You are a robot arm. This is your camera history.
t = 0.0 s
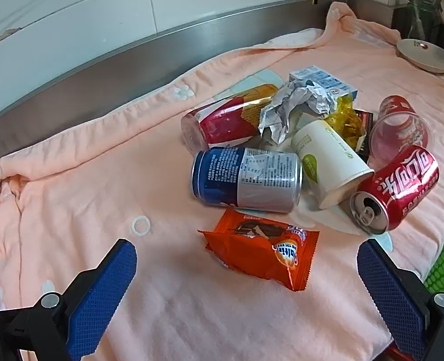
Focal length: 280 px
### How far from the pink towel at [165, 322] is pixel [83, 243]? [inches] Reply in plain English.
I get 5.6 inches.

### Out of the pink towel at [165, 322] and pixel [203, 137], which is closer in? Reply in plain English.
It's the pink towel at [165, 322].

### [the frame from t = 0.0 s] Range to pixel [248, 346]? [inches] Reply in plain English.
8.4 inches from the camera.

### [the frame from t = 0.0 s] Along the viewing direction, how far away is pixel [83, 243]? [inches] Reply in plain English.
That's 11.8 inches.

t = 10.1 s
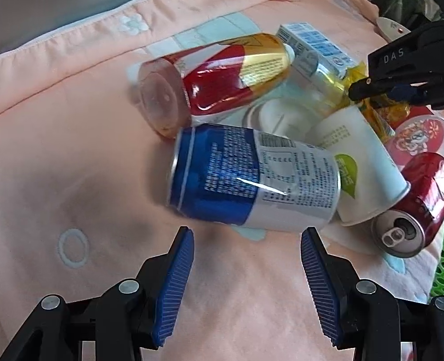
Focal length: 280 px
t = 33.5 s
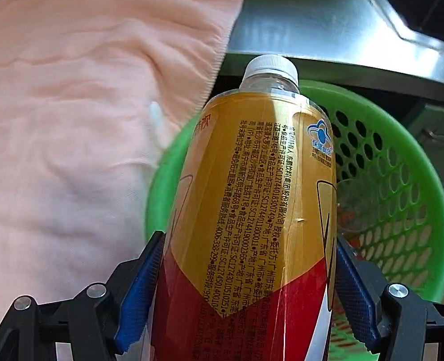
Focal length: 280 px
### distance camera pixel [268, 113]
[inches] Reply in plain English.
Close to 3.8 inches.

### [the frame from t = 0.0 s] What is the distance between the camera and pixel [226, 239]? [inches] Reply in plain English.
Looks like 9.7 inches.

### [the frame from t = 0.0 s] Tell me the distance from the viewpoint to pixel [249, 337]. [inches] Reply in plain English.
About 8.6 inches from the camera.

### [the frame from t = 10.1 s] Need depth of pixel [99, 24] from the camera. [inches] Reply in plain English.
Maybe 10.5 inches.

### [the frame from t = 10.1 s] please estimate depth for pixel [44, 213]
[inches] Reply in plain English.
6.8 inches, roughly.

